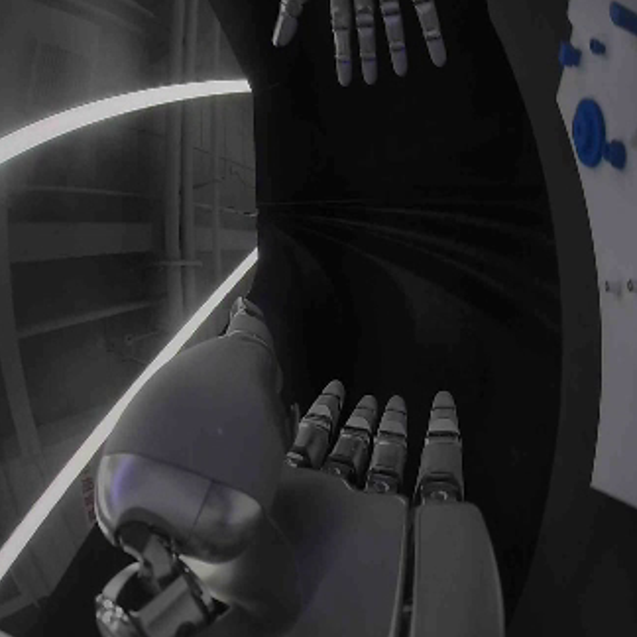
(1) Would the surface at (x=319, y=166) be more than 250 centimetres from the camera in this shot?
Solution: Nope.
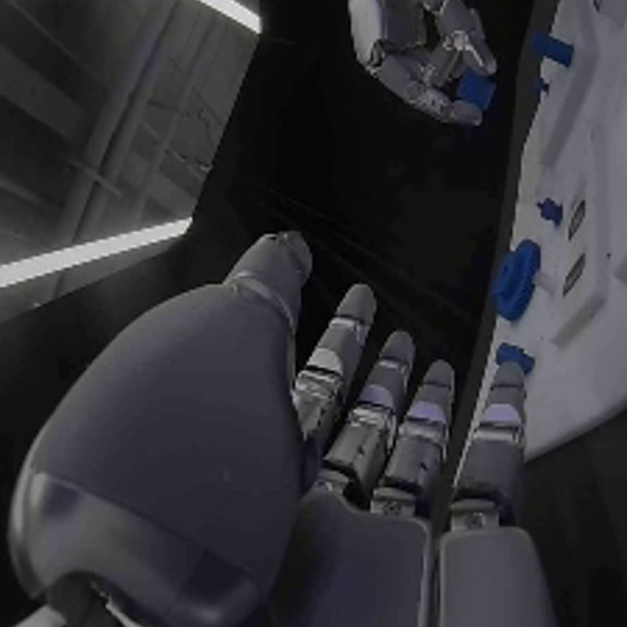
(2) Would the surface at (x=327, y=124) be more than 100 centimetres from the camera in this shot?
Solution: Yep.
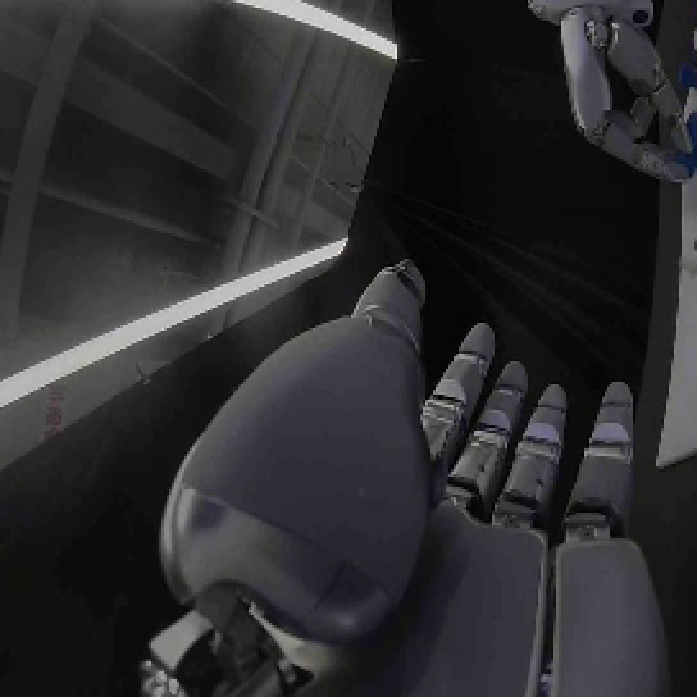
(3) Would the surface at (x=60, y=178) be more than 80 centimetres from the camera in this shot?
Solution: Yep.
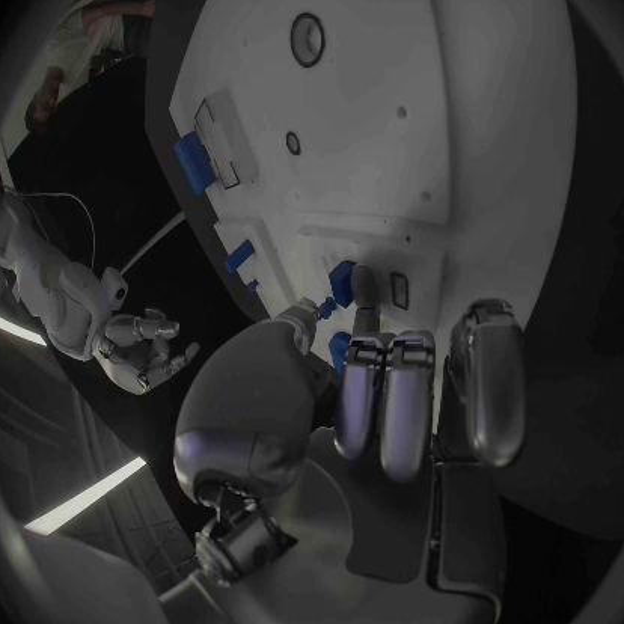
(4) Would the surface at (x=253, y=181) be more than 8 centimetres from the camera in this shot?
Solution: Yep.
